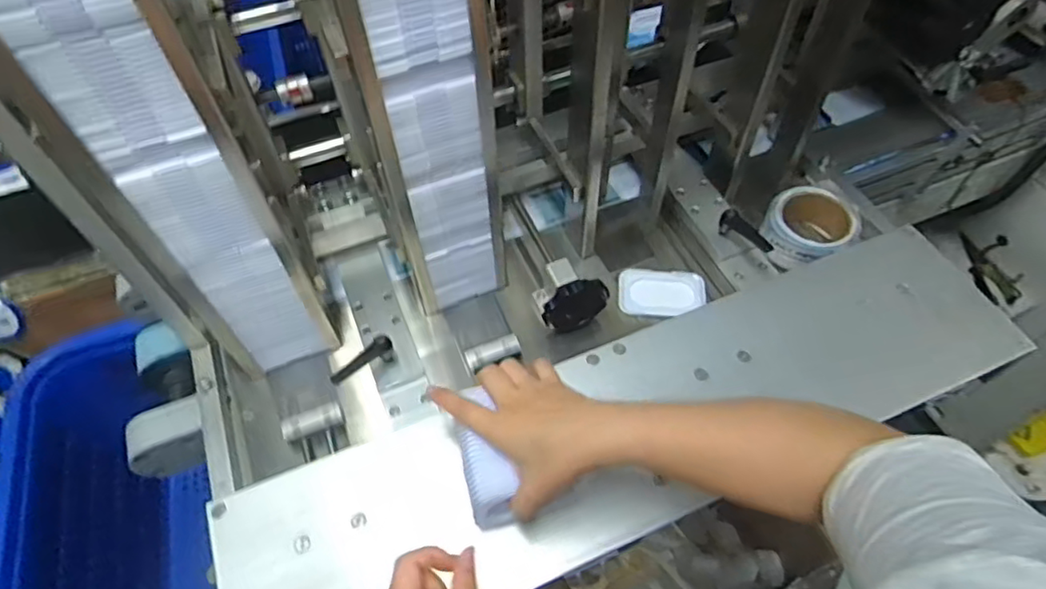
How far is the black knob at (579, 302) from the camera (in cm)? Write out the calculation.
Opposite edges: (598, 278), (551, 328)
True size ≈ 7.4 cm
Apparent size = √((598 − 551)² + (328 − 278)²) = 69 px
Focal length ≈ 630 px
Depth = focal length × true size ÷ apparent size = 630 × 7.4 ÷ 69 = 67.6 cm
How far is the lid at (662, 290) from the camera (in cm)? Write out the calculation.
Opposite edges: (618, 291), (707, 296)
True size ≈ 10.4 cm
Apparent size = √((707 − 618)² + (296 − 291)²) = 89 px
Depth = focal length × true size ÷ apparent size = 630 × 10.4 ÷ 89 = 73.6 cm
